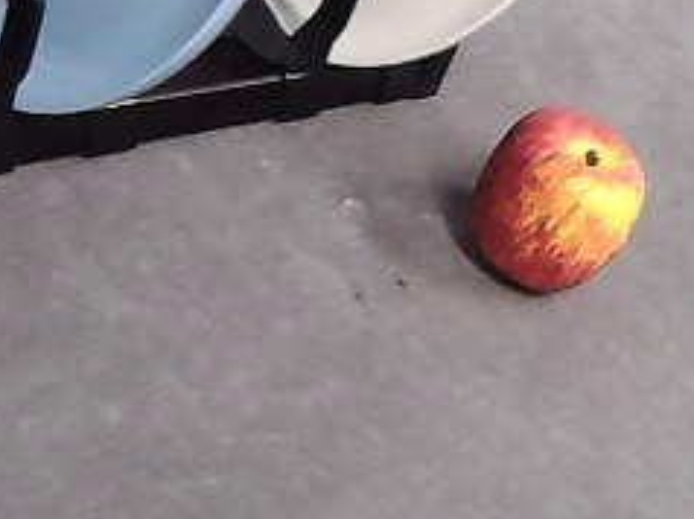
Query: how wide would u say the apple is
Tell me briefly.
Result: Around 0.066 m across.
